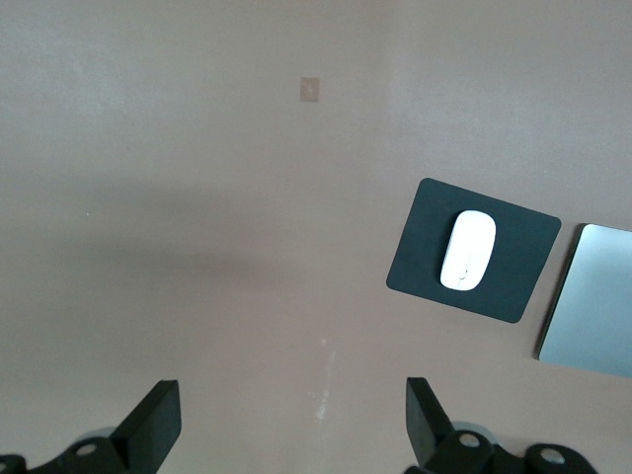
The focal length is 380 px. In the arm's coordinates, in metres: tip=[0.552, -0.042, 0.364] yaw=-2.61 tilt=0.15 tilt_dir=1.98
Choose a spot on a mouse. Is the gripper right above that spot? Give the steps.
Mouse: pixel (470, 246)
Going straight down, the gripper lands at: (316, 224)
Gap right in the picture ~ 0.206 m
Gap up in the picture ~ -0.029 m
Picture right, in the arm's axes = (cos(yaw), sin(yaw)) = (cos(-2.61), sin(-2.61)) = (-0.862, -0.507)
Picture up, in the arm's axes = (-sin(yaw), cos(yaw)) = (0.507, -0.862)
Move = gap right * picture right + gap up * picture up = 0.206 * (-0.862, -0.507) + (-0.029) * (0.507, -0.862) = (-0.192, -0.079) m
Goal = tip + move = (0.552, -0.042) + (-0.192, -0.079) = (0.360, -0.121) m
Length of the move = sqrt((-0.192)**2 + (-0.079)**2) = 0.208 m
Lined up (within 0.02 m)? 0.208 >= 0.02, so no
